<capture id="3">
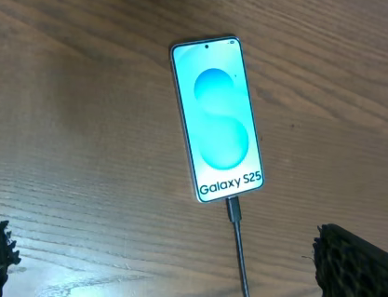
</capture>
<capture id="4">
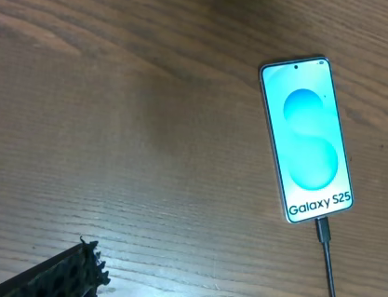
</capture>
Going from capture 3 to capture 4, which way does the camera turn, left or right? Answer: Left.
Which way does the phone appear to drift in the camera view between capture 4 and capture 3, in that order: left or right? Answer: Left.
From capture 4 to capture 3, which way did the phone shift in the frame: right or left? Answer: Left.
